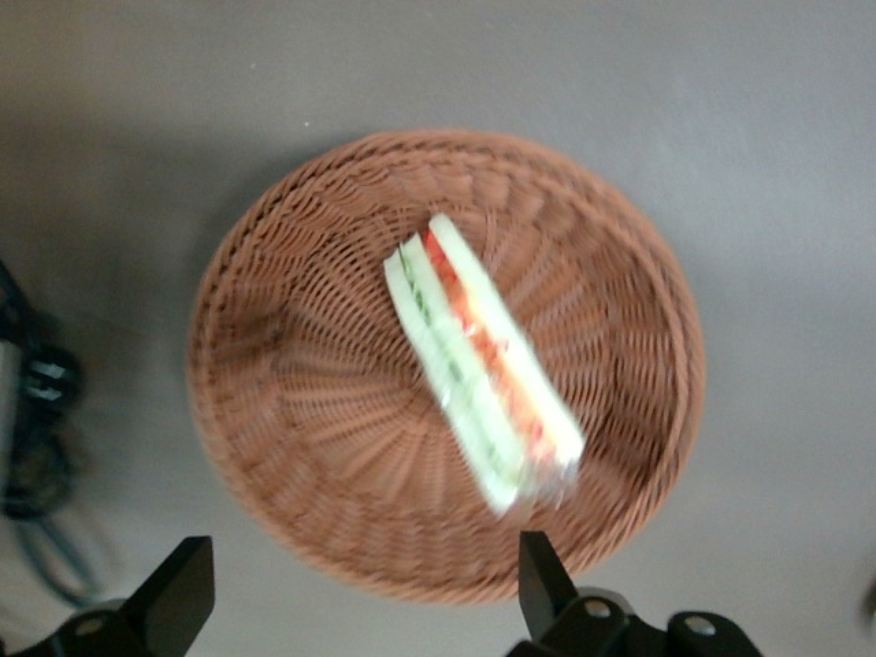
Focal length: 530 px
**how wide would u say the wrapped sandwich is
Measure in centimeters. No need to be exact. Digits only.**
5

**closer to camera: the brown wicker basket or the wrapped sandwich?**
wrapped sandwich

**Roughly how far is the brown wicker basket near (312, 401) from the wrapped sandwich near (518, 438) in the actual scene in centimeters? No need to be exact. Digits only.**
17

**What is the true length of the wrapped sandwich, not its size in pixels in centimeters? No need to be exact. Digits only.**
15

